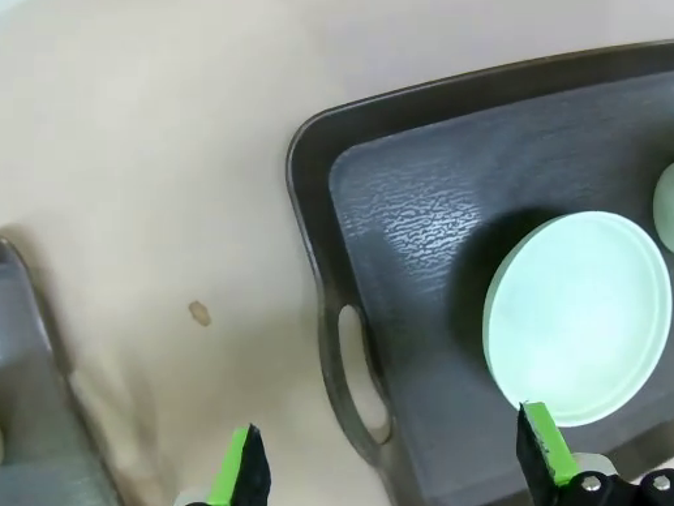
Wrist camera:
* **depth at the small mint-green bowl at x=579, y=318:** 9.7 inches
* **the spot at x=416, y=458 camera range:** 11.1 inches
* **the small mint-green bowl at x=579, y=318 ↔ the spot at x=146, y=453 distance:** 10.7 inches
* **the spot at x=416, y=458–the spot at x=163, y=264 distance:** 7.7 inches
